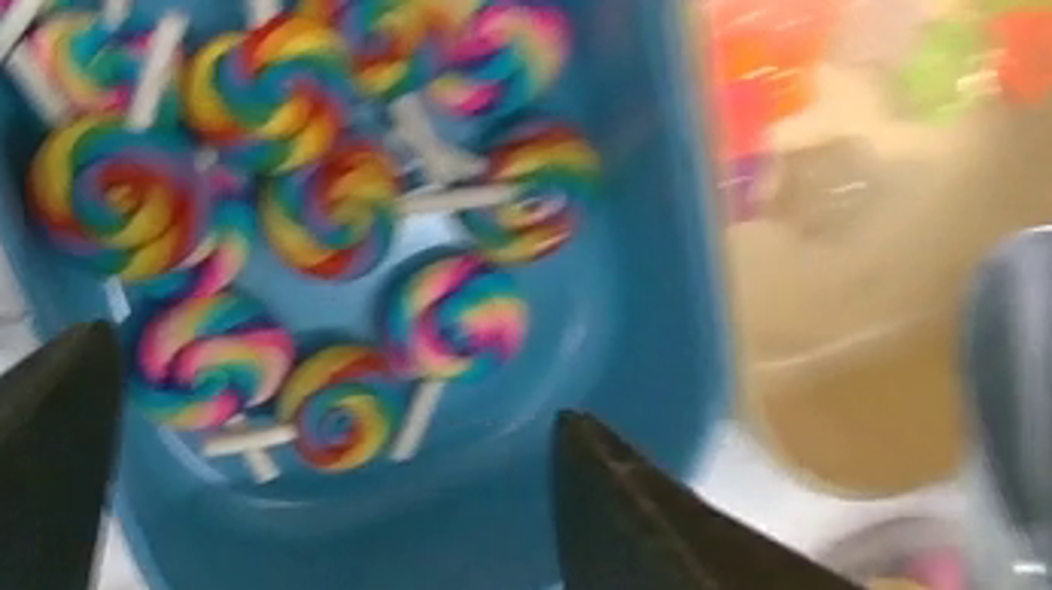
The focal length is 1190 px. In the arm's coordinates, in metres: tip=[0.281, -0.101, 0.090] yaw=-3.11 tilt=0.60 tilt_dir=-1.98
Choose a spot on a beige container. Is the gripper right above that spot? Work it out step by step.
Beige container: at (846, 311)
Going straight down, the gripper lands at: (235, 284)
Error right in the picture ≈ 0.128 m
Error up in the picture ≈ -0.020 m
Picture right, in the arm's axes = (cos(yaw), sin(yaw)) = (cos(-3.11), sin(-3.11)) = (-1.000, -0.032)
Picture up, in the arm's axes = (-sin(yaw), cos(yaw)) = (0.032, -1.000)
Move = error right × picture right + error up × picture up = 0.128 × (-1.000, -0.032) + (-0.020) × (0.032, -1.000) = (-0.129, 0.016) m
Target = tip + move = (0.281, -0.101) + (-0.129, 0.016) = (0.152, -0.085) m
Distance to move = √((-0.129)² + 0.016²) = 0.130 m
Lined up (within 0.02 m)? 0.130 ≥ 0.02, so no
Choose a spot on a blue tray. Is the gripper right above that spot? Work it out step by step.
Blue tray: at (320, 576)
Going straight down, the gripper lands at: (235, 284)
Error right in the picture ≈ 0.011 m
Error up in the picture ≈ -0.055 m
Picture right, in the arm's axes = (cos(yaw), sin(yaw)) = (cos(-3.11), sin(-3.11)) = (-1.000, -0.032)
Picture up, in the arm's axes = (-sin(yaw), cos(yaw)) = (0.032, -1.000)
Move = error right × picture right + error up × picture up = 0.011 × (-1.000, -0.032) + (-0.055) × (0.032, -1.000) = (-0.013, 0.055) m
Target = tip + move = (0.281, -0.101) + (-0.013, 0.055) = (0.268, -0.046) m
Distance to move = √((-0.013)² + 0.055²) = 0.057 m
Lined up (within 0.02 m)? 0.057 ≥ 0.02, so no
